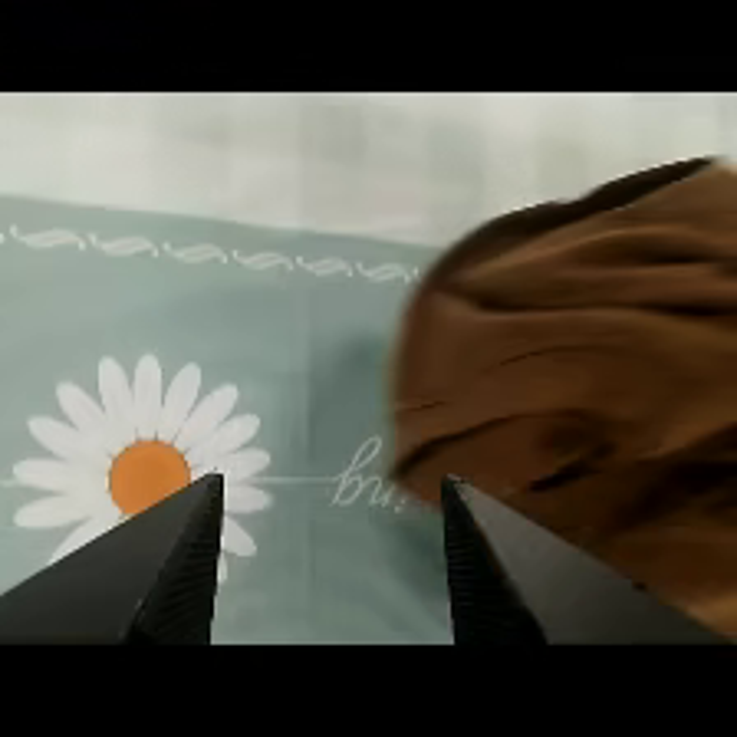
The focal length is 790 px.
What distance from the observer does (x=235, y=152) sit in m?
0.41

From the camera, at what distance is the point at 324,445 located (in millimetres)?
410

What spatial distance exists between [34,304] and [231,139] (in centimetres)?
13.2

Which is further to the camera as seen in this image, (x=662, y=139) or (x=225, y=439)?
(x=662, y=139)

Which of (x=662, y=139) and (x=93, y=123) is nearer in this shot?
(x=93, y=123)

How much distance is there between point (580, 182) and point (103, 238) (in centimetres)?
29.9

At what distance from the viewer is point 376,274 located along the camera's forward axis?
0.43m

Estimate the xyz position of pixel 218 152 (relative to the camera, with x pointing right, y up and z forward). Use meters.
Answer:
(-0.064, 0.117, 0.405)

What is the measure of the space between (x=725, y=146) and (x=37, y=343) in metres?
0.48

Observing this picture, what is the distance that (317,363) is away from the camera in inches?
16.26

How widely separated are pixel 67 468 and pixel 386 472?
0.531 feet

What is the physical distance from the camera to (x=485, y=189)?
0.47 meters

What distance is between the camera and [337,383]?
1.366 feet

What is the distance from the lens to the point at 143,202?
1.264 feet

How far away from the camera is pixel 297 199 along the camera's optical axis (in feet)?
1.38

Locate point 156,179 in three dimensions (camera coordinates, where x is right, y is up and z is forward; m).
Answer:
(-0.092, 0.100, 0.389)

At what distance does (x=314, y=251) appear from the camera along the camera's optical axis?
42.0 centimetres

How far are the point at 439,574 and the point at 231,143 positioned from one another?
0.834 feet

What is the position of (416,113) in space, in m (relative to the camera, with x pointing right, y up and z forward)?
(0.042, 0.155, 0.457)

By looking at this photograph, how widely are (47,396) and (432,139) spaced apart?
10.16 inches

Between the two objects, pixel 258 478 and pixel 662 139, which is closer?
pixel 258 478
